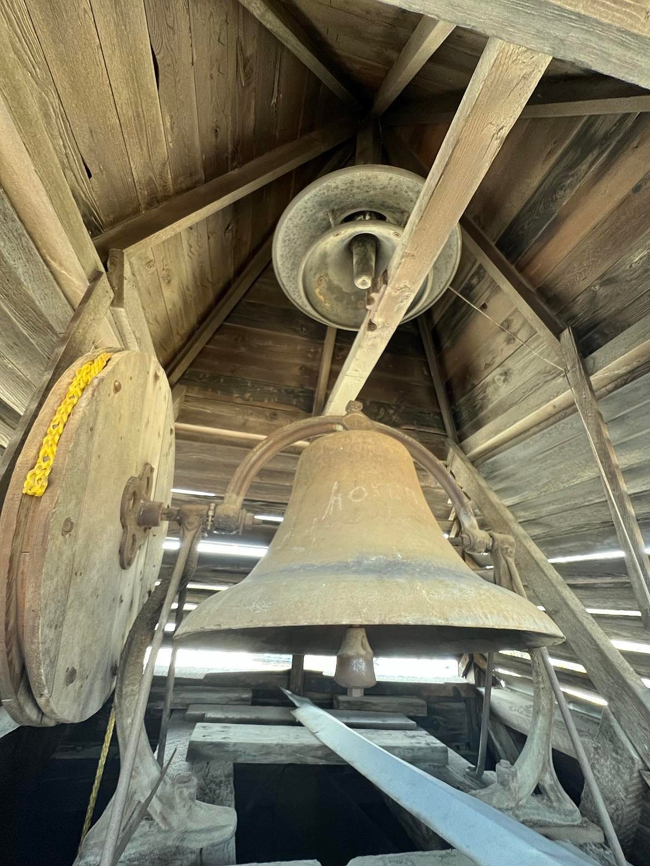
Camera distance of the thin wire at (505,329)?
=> Roughly 76.5 in.
